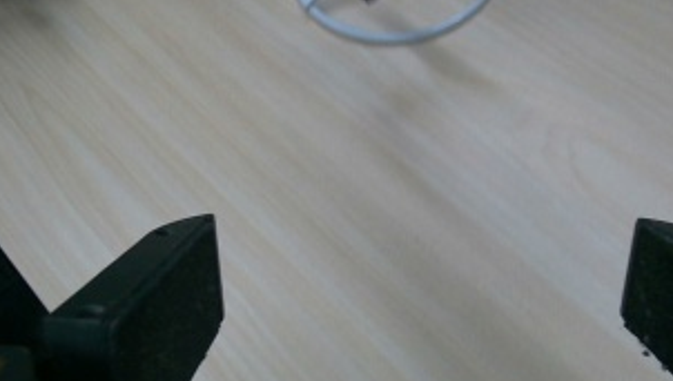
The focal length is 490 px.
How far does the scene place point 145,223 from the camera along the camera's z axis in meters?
0.277

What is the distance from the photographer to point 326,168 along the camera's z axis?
270 mm

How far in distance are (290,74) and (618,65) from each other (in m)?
0.188

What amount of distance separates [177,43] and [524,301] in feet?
0.849

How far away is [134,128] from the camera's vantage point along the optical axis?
11.87 inches

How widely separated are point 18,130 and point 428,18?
0.260 metres

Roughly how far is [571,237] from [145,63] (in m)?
0.272

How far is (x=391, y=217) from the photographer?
0.832ft

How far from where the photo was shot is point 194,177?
0.925 ft

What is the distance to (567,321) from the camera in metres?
0.220

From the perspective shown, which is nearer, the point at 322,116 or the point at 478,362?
the point at 478,362

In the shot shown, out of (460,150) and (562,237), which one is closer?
(562,237)

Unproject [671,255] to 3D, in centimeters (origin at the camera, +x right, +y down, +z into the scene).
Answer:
(5.7, 1.1, 7.7)

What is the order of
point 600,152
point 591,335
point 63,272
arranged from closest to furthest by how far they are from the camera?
point 591,335, point 600,152, point 63,272

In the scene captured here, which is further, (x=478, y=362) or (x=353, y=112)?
(x=353, y=112)

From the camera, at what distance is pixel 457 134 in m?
0.263

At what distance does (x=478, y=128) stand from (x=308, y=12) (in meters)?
0.130

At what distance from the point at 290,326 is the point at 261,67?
15.6 centimetres

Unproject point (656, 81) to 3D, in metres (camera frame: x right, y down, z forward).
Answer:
(0.176, -0.060, 0.254)

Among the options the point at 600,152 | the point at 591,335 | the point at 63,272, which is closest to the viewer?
the point at 591,335

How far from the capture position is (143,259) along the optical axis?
0.077m

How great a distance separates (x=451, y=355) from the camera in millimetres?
224

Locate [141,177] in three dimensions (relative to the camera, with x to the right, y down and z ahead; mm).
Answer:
(-111, -7, 288)
